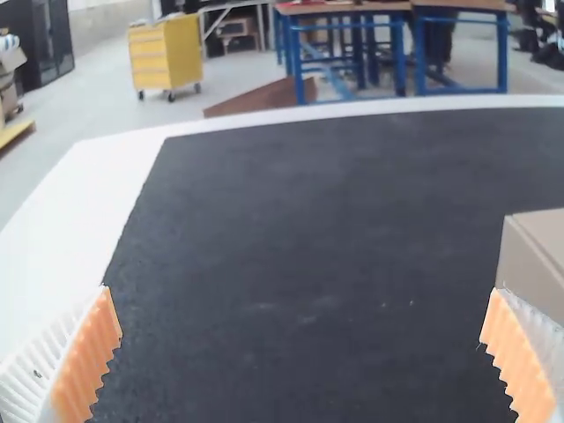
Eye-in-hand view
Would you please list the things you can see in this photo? I can see two ridged gripper fingers, a black surface with a white border, part of a box, a yellow wheeled cabinet, and tables with blue frames.
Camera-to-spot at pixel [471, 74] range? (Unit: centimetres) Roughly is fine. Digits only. 454
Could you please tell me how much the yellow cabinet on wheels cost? I'm sorry, but the photo can't tell me what the yellow cabinet cost.
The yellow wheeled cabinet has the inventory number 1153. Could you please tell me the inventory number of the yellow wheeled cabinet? It is 1153.
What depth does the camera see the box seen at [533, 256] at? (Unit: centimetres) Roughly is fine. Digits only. 32
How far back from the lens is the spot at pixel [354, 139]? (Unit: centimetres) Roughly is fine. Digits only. 83
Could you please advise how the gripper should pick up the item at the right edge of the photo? Centre it between the fingers, then grip gently.
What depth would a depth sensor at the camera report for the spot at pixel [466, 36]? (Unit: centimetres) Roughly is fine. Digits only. 663
